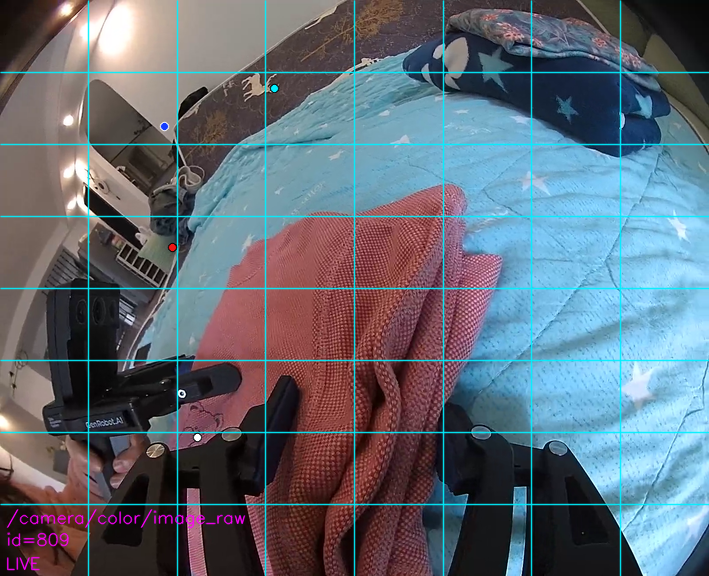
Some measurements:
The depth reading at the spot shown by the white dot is 14.2 centimetres.
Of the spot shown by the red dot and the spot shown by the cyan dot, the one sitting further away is the spot shown by the red dot.
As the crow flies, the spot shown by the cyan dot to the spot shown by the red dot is 94.4 centimetres.
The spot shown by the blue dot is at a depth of 124.3 centimetres.
